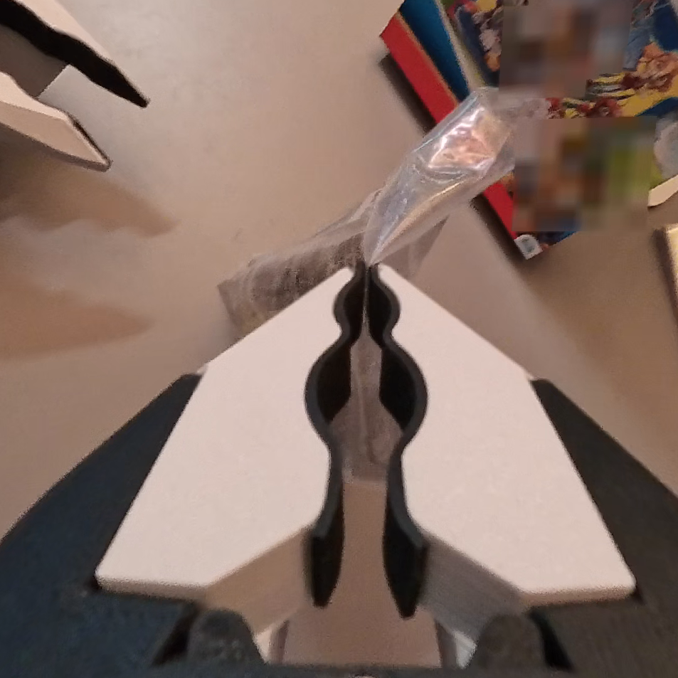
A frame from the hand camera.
Question: Is pixel [611, 318] more in the foreground than pixel [297, 496]?
Answer: no

Question: What depth would a depth sensor at the camera report for pixel [157, 402] (millimetres)? Number only.
Answer: 92

Question: Estimate how far pixel [157, 402] lies from pixel [297, 496] in the physical scene. (Unit: millimetres) Number only.
Answer: 30

Question: Tell me the distance from the viewpoint to pixel [543, 500]. (Unit: millimetres) Number only.
Answer: 73

Question: Give the depth of pixel [417, 438] relative to the camera. (Unit: millimetres) Number only.
Answer: 84

Question: How much is the distance from pixel [417, 438] to pixel [543, 500] (millimetres)? Number only.
Answer: 19

